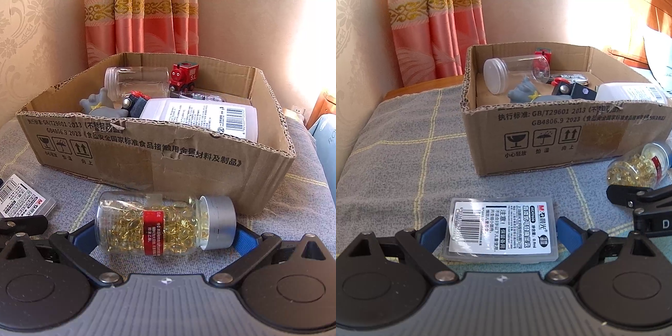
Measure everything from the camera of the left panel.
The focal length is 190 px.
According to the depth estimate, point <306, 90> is 77.9 centimeters from the camera.
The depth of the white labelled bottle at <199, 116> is 12.3 centimeters.
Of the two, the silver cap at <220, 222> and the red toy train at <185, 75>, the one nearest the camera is the silver cap.
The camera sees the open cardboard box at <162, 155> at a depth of 13.3 centimeters.
